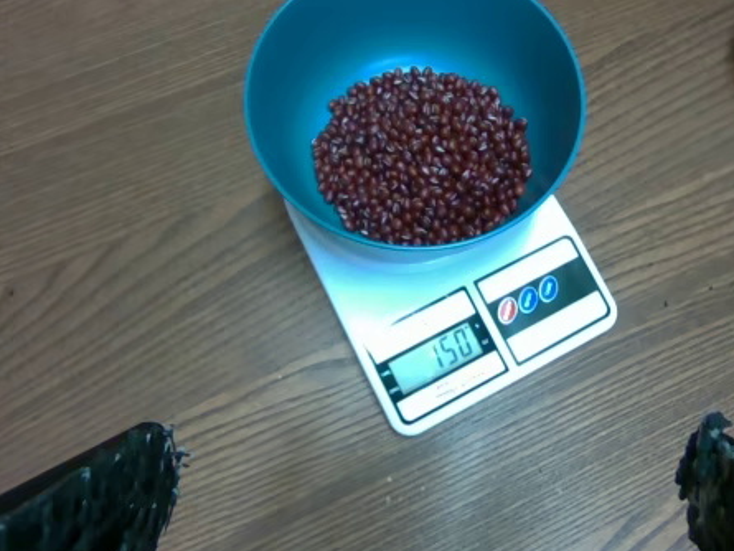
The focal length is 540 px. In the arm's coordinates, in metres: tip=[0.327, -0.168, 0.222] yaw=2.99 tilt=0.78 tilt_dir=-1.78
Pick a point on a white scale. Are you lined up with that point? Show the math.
White scale: pixel (459, 320)
Spot straight below the gripper: (412, 449)
Gap right in the picture ≈ 0.025 m
Gap up in the picture ≈ 0.073 m
Picture right, in the arm's axes = (cos(yaw), sin(yaw)) = (cos(2.99), sin(2.99)) = (-0.989, 0.151)
Picture up, in the arm's axes = (-sin(yaw), cos(yaw)) = (-0.151, -0.989)
Move = gap right × picture right + gap up × picture up = 0.025 × (-0.989, 0.151) + 0.073 × (-0.151, -0.989) = (-0.036, -0.068) m
New position = tip + move = (0.327, -0.168) + (-0.036, -0.068) = (0.291, -0.236) m
Distance to move = √((-0.036)² + (-0.068)²) = 0.077 m
Lined up (within 0.02 m)? 0.077 ≥ 0.02, so no
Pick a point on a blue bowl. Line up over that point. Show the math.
Blue bowl: pixel (378, 18)
Spot straight below the gripper: (412, 449)
Gap right in the picture ≈ -0.027 m
Gap up in the picture ≈ 0.240 m
Picture right, in the arm's axes = (cos(yaw), sin(yaw)) = (cos(2.99), sin(2.99)) = (-0.989, 0.151)
Picture up, in the arm's axes = (-sin(yaw), cos(yaw)) = (-0.151, -0.989)
Move = gap right × picture right + gap up × picture up = -0.027 × (-0.989, 0.151) + 0.240 × (-0.151, -0.989) = (-0.010, -0.241) m
New position = tip + move = (0.327, -0.168) + (-0.010, -0.241) = (0.317, -0.409) m
Distance to move = √((-0.010)² + (-0.241)²) = 0.241 m
Lined up to begin with (within 0.02 m)? 0.241 ≥ 0.02, so no
